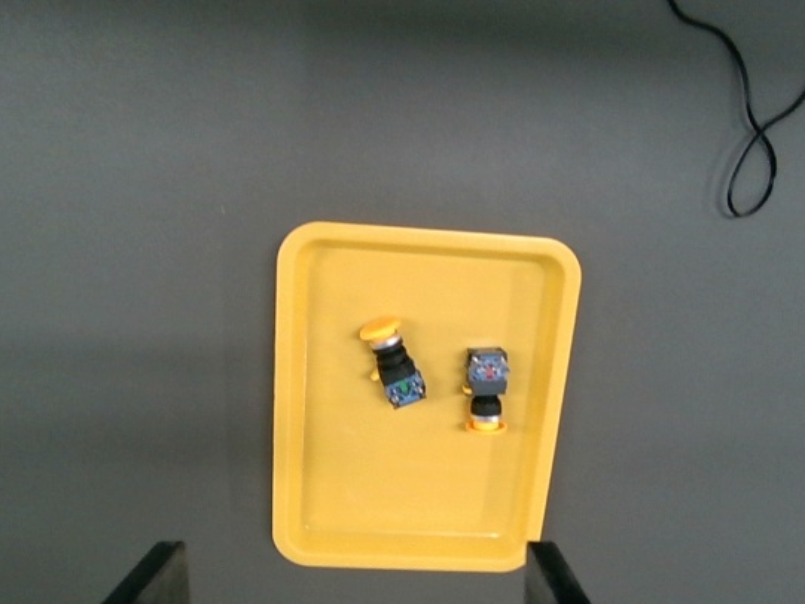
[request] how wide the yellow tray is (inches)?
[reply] 10.6 in.
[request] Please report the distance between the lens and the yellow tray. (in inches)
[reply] 23.3 in.
